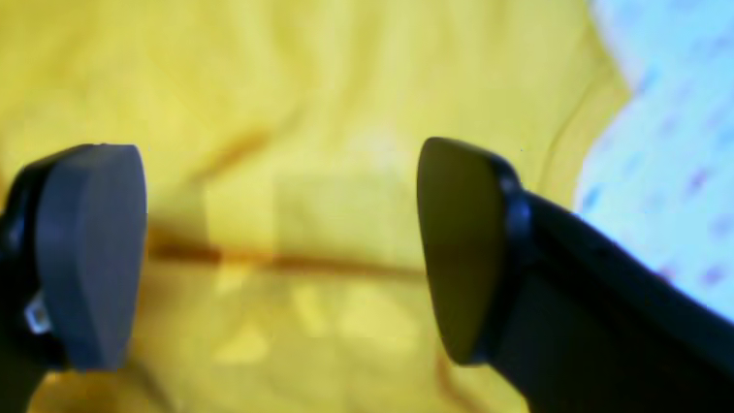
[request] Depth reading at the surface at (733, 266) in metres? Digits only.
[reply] 0.250
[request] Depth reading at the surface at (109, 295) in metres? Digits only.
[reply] 0.084
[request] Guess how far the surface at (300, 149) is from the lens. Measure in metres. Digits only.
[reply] 0.219
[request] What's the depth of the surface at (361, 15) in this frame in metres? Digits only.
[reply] 0.253
